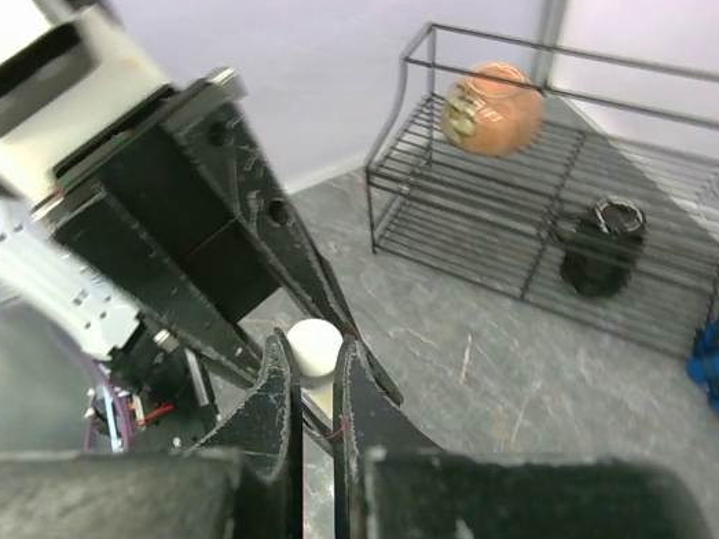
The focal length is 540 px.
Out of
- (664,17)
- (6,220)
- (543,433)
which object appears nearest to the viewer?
(6,220)

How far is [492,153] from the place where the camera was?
2.232ft

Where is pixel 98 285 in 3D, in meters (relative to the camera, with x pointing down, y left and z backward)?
(0.016, 0.270, -0.539)

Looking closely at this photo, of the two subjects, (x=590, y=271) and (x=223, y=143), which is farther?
(x=590, y=271)

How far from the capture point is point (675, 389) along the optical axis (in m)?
0.64

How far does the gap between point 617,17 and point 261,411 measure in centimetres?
90.4

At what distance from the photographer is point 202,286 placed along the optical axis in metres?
0.21

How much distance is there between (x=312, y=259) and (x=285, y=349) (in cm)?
6.2

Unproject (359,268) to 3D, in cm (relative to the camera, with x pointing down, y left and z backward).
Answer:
(-0.1, 0.1, -77.9)

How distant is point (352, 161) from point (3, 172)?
2.593ft

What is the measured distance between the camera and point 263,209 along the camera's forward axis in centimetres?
18.1

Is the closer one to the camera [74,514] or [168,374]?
[74,514]

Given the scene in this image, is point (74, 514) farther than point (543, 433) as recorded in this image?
No

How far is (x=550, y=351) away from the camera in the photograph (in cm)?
68.0

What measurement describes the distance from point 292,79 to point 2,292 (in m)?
0.56

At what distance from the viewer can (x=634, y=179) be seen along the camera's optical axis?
0.83 m

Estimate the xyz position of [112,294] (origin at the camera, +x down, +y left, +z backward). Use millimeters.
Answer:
(27, 259, -548)

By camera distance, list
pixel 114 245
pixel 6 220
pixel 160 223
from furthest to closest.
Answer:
pixel 6 220 > pixel 160 223 > pixel 114 245

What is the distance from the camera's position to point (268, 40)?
2.440ft

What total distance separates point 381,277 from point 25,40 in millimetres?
660

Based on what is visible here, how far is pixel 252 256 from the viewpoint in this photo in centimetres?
21.9

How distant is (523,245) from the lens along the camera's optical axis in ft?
2.55

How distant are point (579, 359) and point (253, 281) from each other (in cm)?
55.4
